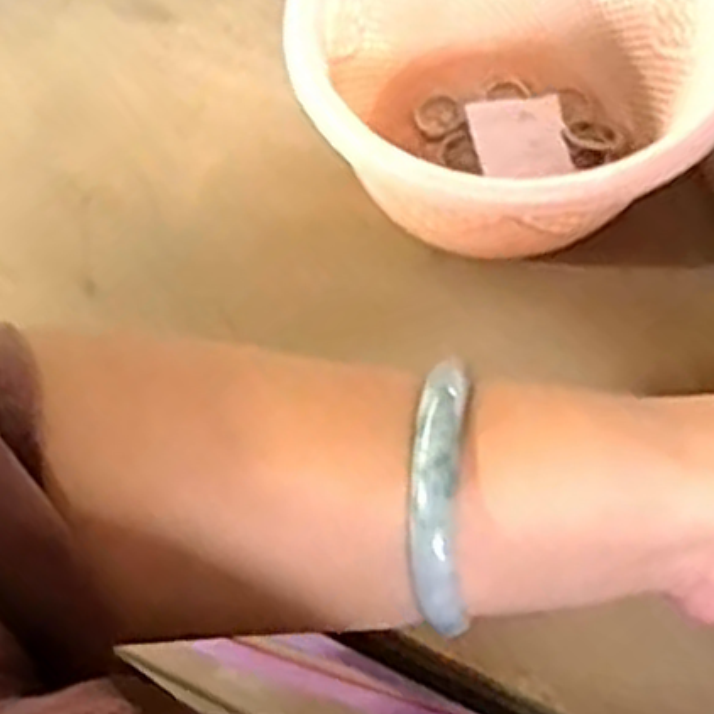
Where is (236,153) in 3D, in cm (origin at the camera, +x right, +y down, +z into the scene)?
(-5.0, -8.2, 45.5)

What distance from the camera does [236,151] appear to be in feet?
1.497

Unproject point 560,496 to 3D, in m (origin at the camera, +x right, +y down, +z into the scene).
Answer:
(0.045, 0.032, 0.260)

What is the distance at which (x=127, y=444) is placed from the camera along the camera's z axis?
25.8cm

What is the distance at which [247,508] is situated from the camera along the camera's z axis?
261mm

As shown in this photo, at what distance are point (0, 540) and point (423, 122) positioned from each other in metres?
0.283

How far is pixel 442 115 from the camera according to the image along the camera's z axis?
46.6 centimetres

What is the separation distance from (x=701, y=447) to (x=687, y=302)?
0.671ft

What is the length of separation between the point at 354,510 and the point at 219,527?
3.2 cm

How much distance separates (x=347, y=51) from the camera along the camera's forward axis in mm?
439

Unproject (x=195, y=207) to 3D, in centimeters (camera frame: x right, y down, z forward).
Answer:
(-6.5, -5.9, 44.3)

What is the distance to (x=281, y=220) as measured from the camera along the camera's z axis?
444 millimetres

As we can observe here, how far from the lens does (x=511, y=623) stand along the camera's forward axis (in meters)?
0.372

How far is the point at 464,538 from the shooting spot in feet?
0.866

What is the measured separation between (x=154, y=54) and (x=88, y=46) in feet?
0.092

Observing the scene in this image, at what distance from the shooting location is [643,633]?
0.371 m

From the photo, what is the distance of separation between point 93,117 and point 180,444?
0.236 metres
